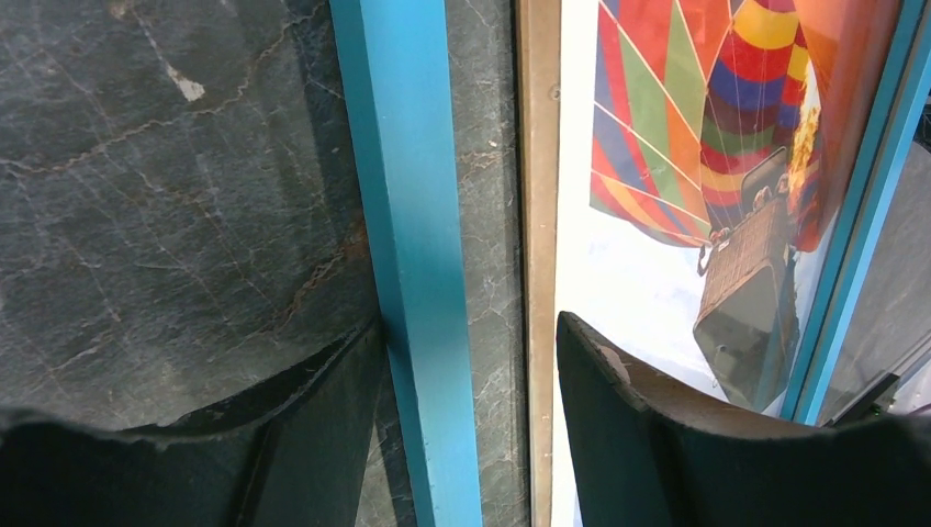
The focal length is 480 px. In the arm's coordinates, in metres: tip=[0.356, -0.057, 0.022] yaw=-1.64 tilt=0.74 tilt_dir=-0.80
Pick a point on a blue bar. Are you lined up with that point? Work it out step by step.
Blue bar: at (903, 88)
Where the gripper would land if lowered straight down: (467, 323)
Offset right in the image ≈ 0.305 m
Offset up in the image ≈ 0.068 m
Image right, in the arm's axes = (cos(yaw), sin(yaw)) = (cos(-1.64), sin(-1.64)) = (-0.069, -0.998)
Image up, in the arm's axes = (-sin(yaw), cos(yaw)) = (0.998, -0.069)
Move = offset right × image right + offset up × image up = 0.305 × (-0.069, -0.998) + 0.068 × (0.998, -0.069) = (0.047, -0.309) m
Target = tip + move = (0.356, -0.057) + (0.047, -0.309) = (0.403, -0.366) m
Distance to move = √(0.047² + (-0.309)²) = 0.313 m
Lined up (within 0.02 m)? 0.313 ≥ 0.02, so no
